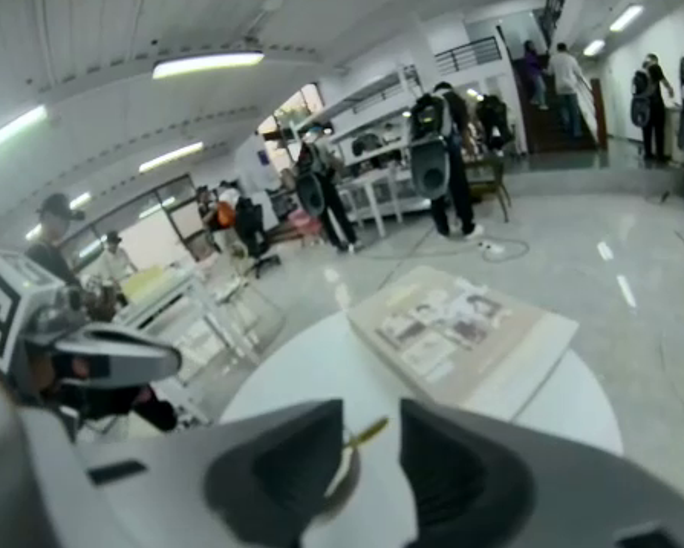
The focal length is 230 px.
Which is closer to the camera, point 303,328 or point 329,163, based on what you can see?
point 303,328

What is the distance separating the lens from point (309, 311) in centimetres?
194.2

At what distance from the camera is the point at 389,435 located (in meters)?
0.198

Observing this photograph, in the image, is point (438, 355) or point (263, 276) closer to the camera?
point (438, 355)

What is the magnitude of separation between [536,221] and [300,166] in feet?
7.886

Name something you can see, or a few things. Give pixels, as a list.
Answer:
- spoon handle [364,435]

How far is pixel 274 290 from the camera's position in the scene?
2.757 metres

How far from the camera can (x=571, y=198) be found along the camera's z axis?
1.783 m

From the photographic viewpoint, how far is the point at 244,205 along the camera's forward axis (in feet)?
10.136

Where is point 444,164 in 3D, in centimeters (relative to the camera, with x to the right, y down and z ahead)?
(73.1, -81.3, 148.5)

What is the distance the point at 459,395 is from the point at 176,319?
4.969 feet

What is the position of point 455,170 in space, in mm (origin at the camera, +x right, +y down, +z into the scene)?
(866, -823, 1577)

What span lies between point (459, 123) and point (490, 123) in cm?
221.5

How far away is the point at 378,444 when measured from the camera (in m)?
0.194

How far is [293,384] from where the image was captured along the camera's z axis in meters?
0.319

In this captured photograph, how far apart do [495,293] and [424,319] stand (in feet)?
0.330

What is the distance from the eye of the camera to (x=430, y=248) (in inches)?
78.99
